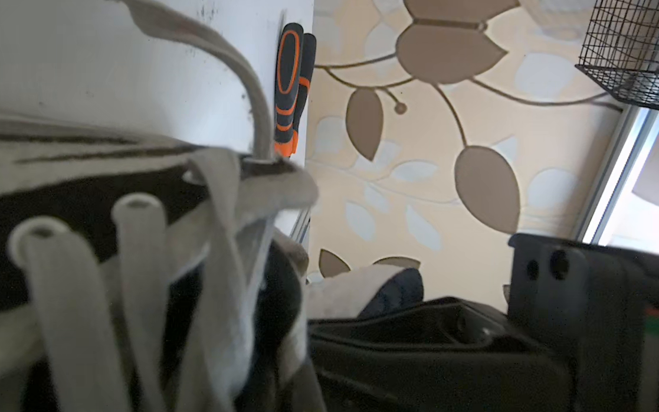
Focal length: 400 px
Which is nearest the camera out of the spot at pixel (450, 120) and the spot at pixel (278, 369)? Use a full sentence. From the camera's viewpoint, the closer of the spot at pixel (450, 120) and the spot at pixel (278, 369) is the spot at pixel (278, 369).
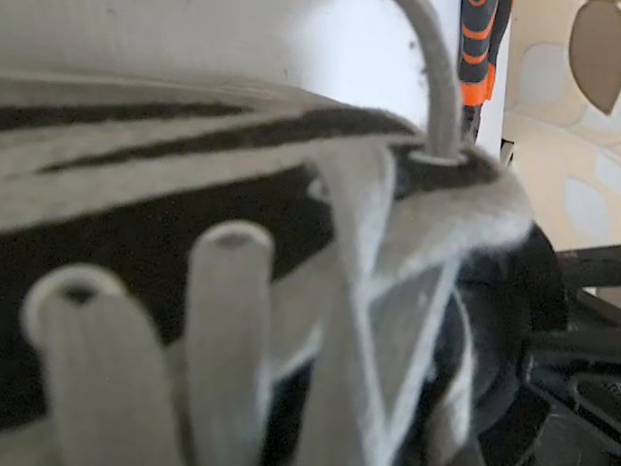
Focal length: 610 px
Which is nearest the camera out of the spot at pixel (531, 32) and the spot at pixel (411, 394)? Use a full sentence. From the camera's viewpoint, the closer of the spot at pixel (531, 32) and the spot at pixel (411, 394) is the spot at pixel (411, 394).
